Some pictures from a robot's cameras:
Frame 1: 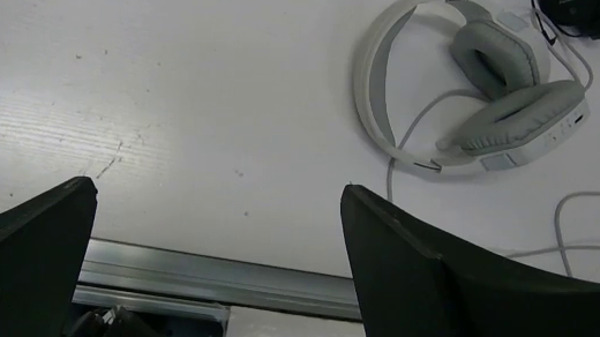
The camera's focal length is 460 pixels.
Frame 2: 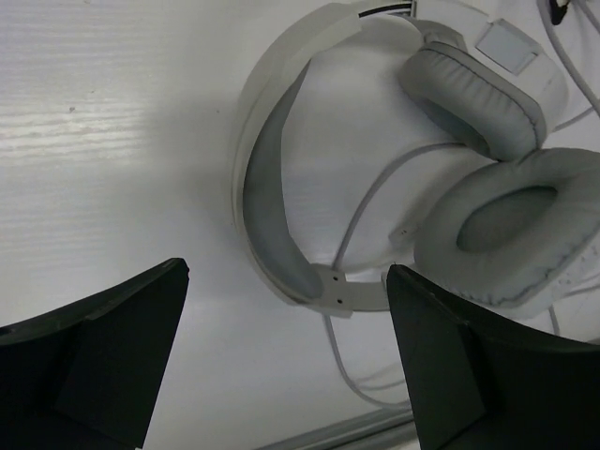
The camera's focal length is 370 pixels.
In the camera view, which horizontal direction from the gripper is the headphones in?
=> right
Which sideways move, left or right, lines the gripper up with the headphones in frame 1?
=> right
